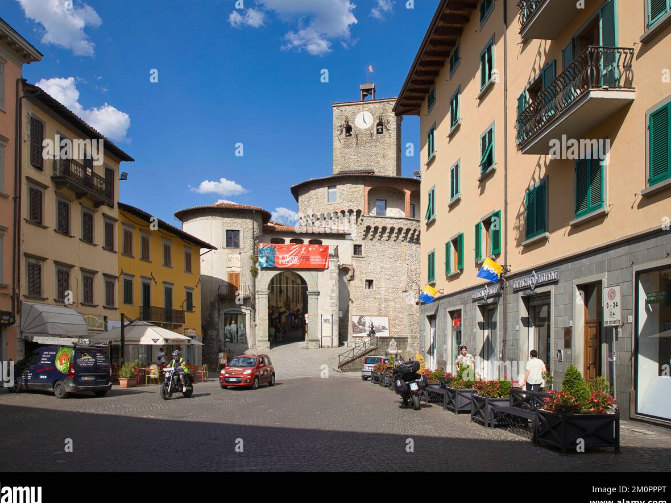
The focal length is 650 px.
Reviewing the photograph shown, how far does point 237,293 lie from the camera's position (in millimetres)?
57406

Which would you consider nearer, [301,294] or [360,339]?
[360,339]

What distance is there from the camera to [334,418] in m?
15.2

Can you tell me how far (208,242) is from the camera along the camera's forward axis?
2302 inches

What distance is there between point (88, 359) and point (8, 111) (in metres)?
11.7

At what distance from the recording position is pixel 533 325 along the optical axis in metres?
18.8

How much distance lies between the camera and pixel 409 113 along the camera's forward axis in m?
34.5

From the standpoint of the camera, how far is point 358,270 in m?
63.9

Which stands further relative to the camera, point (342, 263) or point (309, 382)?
point (342, 263)

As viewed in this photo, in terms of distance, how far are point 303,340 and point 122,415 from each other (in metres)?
48.3

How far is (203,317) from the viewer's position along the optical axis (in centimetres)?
5671

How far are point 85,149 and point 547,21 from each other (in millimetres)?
25396

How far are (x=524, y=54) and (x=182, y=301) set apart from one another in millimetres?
33560

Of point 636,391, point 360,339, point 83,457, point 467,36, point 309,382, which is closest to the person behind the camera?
point 83,457

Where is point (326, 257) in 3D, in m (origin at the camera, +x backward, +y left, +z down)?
(-59.12, 0.86, 0.52)

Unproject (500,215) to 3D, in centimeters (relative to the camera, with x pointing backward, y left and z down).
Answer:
(-2096, -531, -115)

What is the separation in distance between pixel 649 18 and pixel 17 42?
23.8 metres

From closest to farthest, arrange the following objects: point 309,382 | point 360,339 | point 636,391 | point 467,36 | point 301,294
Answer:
point 636,391 < point 467,36 < point 309,382 < point 360,339 < point 301,294

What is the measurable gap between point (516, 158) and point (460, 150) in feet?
20.0

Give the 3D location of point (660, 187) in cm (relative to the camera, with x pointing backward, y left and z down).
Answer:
(-1221, -606, -119)

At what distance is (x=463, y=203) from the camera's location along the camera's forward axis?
25.2m

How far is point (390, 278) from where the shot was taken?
6485 cm

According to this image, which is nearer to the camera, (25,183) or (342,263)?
(25,183)
